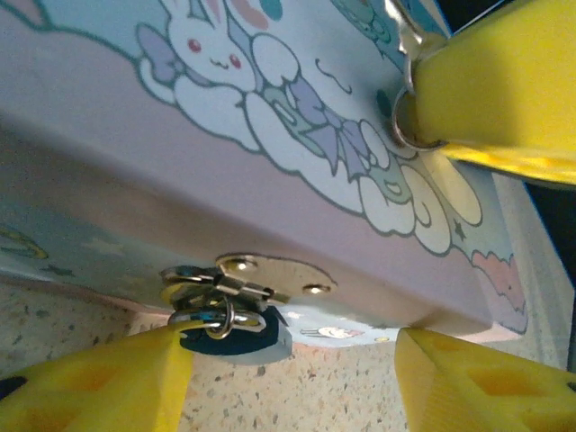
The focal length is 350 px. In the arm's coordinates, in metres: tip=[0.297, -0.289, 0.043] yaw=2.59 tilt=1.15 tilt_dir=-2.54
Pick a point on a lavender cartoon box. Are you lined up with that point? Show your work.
Lavender cartoon box: at (270, 135)
Going straight down, the gripper lands at: (292, 344)
Error right in the picture ≈ -0.042 m
Error up in the picture ≈ 0.020 m
Picture right, in the arm's axes = (cos(yaw), sin(yaw)) = (cos(2.59), sin(2.59)) = (-0.852, 0.524)
Picture up, in the arm's axes = (-sin(yaw), cos(yaw)) = (-0.524, -0.852)
Move = error right × picture right + error up × picture up = -0.042 × (-0.852, 0.524) + 0.020 × (-0.524, -0.852) = (0.025, -0.039) m
Goal = tip + move = (0.297, -0.289) + (0.025, -0.039) = (0.322, -0.328) m
Length of the move = √(0.025² + (-0.039)²) = 0.046 m
Lined up (within 0.02 m)? 0.046 ≥ 0.02, so no
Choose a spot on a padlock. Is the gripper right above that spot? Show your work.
Padlock: at (219, 317)
Going straight down, the gripper lands at: (292, 344)
Error right in the picture ≈ -0.027 m
Error up in the picture ≈ 0.002 m
Picture right, in the arm's axes = (cos(yaw), sin(yaw)) = (cos(2.59), sin(2.59)) = (-0.852, 0.524)
Picture up, in the arm's axes = (-sin(yaw), cos(yaw)) = (-0.524, -0.852)
Move = error right × picture right + error up × picture up = -0.027 × (-0.852, 0.524) + 0.002 × (-0.524, -0.852) = (0.022, -0.016) m
Goal = tip + move = (0.297, -0.289) + (0.022, -0.016) = (0.319, -0.305) m
Length of the move = √(0.022² + (-0.016)²) = 0.027 m
Lined up (within 0.02 m)? 0.027 ≥ 0.02, so no
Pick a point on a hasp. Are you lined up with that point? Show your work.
Hasp: at (270, 274)
Going straight down, the gripper lands at: (292, 344)
Error right in the picture ≈ -0.030 m
Error up in the picture ≈ 0.005 m
Picture right, in the arm's axes = (cos(yaw), sin(yaw)) = (cos(2.59), sin(2.59)) = (-0.852, 0.524)
Picture up, in the arm's axes = (-sin(yaw), cos(yaw)) = (-0.524, -0.852)
Move = error right × picture right + error up × picture up = -0.030 × (-0.852, 0.524) + 0.005 × (-0.524, -0.852) = (0.023, -0.020) m
Goal = tip + move = (0.297, -0.289) + (0.023, -0.020) = (0.320, -0.309) m
Length of the move = √(0.023² + (-0.020)²) = 0.030 m
Lined up (within 0.02 m)? 0.030 ≥ 0.02, so no
